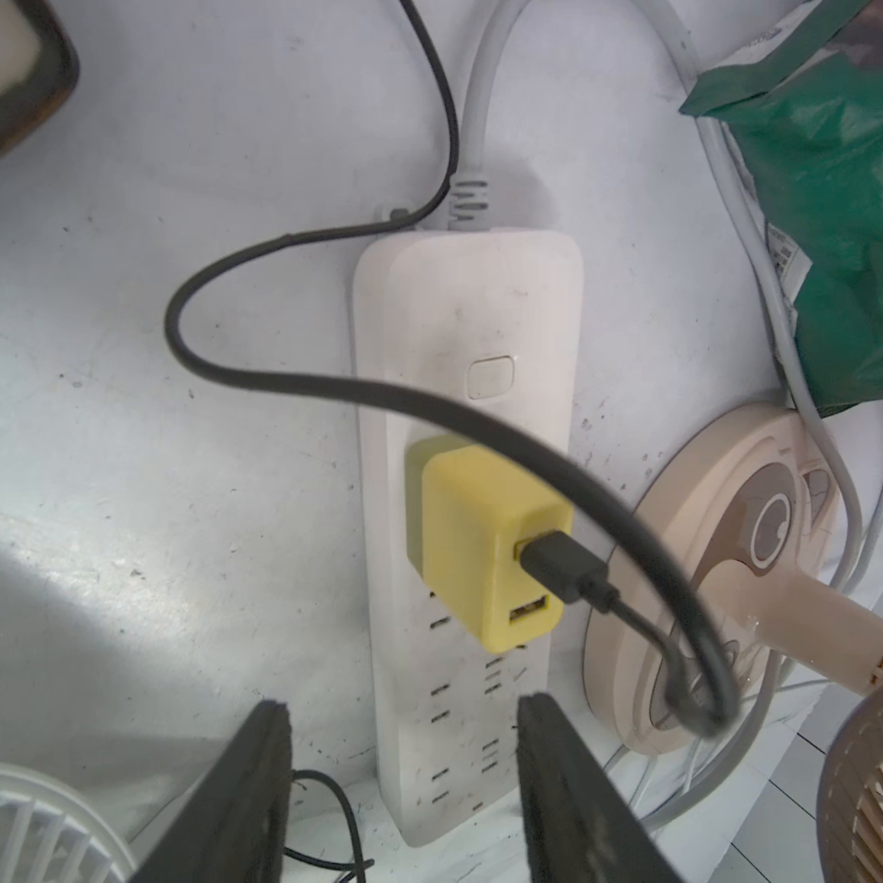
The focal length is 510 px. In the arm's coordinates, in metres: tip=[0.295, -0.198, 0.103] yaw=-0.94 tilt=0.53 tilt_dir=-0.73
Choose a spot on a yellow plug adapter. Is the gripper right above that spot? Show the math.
Yellow plug adapter: pixel (479, 506)
Spot straight below the gripper: (241, 511)
Error right in the image ≈ 0.042 m
Error up in the image ≈ 0.020 m
Image right, in the arm's axes = (cos(yaw), sin(yaw)) = (cos(-0.94), sin(-0.94)) = (0.590, -0.808)
Image up, in the arm's axes = (-sin(yaw), cos(yaw)) = (0.808, 0.590)
Move = error right × image right + error up × image up = 0.042 × (0.590, -0.808) + 0.020 × (0.808, 0.590) = (0.041, -0.022) m
Goal = tip + move = (0.295, -0.198) + (0.041, -0.022) = (0.336, -0.220) m
Length of the move = √(0.041² + (-0.022)²) = 0.047 m
Lined up (within 0.02 m)? 0.047 ≥ 0.02, so no
